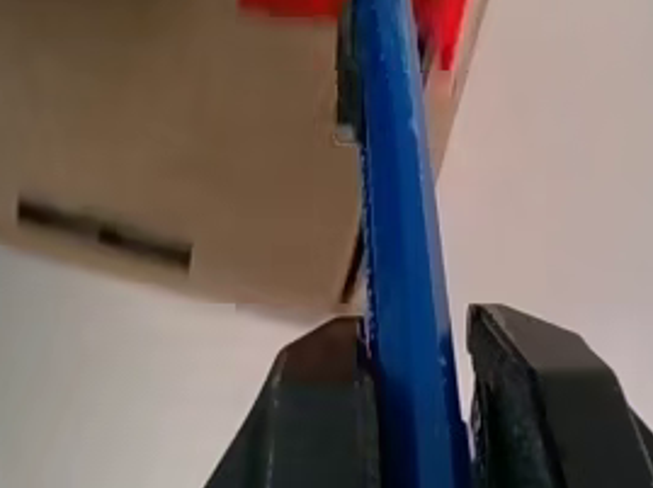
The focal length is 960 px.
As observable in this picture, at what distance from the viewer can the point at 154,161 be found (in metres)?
0.181

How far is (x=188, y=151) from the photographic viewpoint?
18.0 cm

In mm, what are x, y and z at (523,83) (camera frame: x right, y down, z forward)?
(48, -40, 238)

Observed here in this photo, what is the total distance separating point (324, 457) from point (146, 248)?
117 mm

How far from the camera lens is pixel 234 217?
0.178m

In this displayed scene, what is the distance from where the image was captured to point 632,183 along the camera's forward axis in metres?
0.229

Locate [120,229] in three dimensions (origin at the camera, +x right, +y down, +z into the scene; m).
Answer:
(-0.039, -0.003, 0.181)

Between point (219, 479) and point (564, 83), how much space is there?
0.619 ft

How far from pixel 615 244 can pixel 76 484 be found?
14.5 centimetres

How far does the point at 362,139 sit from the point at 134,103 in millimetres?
91

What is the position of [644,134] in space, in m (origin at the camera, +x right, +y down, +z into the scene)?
(0.076, -0.027, 0.231)

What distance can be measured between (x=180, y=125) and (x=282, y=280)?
0.116ft

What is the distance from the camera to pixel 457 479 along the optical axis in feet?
0.237

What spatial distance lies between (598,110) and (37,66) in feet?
0.427

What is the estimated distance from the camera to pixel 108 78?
185mm

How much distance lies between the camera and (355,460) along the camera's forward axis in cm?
6.8

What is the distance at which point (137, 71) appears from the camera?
184 mm

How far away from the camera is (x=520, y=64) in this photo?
0.239 m
